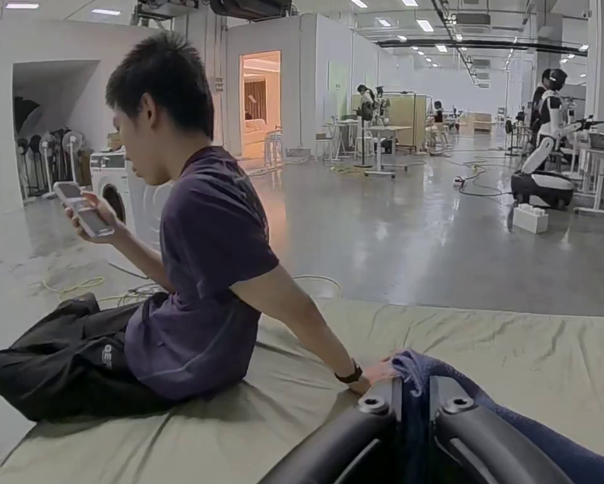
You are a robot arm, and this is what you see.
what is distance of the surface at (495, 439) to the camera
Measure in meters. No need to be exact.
Somewhere near 0.06 meters.

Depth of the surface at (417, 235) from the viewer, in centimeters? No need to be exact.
The surface at (417, 235) sits about 295 centimeters away.

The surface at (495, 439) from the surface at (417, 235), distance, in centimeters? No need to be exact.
304 centimeters or so.

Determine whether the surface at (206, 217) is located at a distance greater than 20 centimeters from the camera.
yep

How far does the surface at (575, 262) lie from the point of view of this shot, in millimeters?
2051 millimeters from the camera.

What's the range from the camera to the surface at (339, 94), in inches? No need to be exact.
Somewhere near 268 inches.

